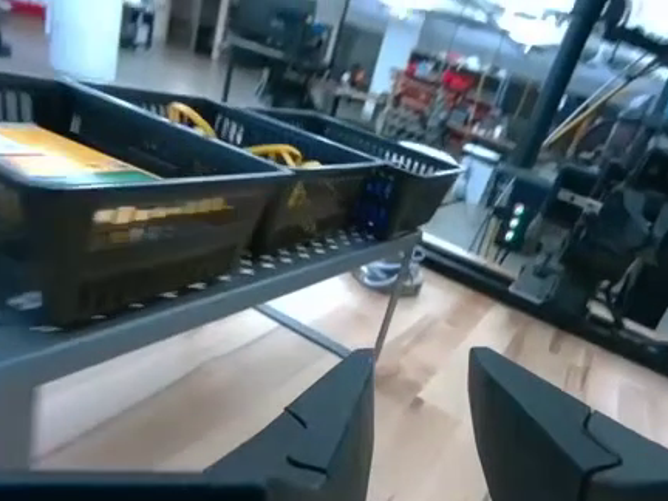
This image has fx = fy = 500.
Report fingertip-to-yellow-and-green crayon box @ <28, 147> range. (Unit: m)
0.22 metres.
